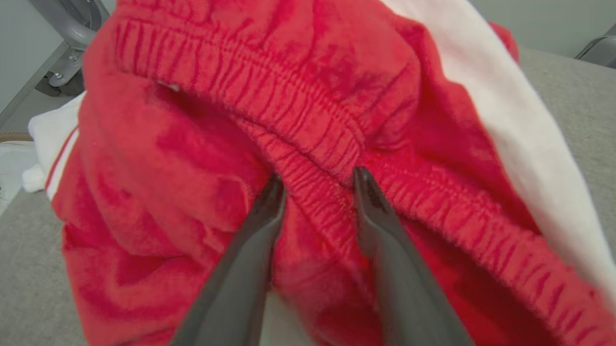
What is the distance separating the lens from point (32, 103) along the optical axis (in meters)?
0.542

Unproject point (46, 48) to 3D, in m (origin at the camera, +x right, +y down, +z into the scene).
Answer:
(-0.534, -0.253, 0.527)

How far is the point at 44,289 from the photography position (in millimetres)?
119

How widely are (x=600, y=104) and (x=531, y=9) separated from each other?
0.345 metres

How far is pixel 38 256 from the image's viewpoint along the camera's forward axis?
126 mm

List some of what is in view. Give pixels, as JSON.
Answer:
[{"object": "waistband", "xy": [291, 96]}]

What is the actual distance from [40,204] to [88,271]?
0.068m

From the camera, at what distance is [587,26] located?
1.192ft

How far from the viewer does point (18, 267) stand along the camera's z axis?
4.93 inches

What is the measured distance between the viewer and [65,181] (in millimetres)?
121

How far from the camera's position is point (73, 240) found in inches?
4.55

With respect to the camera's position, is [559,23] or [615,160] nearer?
[615,160]

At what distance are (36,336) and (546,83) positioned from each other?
0.285 metres

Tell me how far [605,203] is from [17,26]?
80.0 centimetres

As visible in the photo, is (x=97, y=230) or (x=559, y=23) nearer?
(x=97, y=230)

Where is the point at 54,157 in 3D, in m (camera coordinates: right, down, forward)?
(-0.124, -0.008, 0.130)

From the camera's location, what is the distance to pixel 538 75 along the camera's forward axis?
0.155 metres

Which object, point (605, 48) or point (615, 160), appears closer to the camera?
point (615, 160)
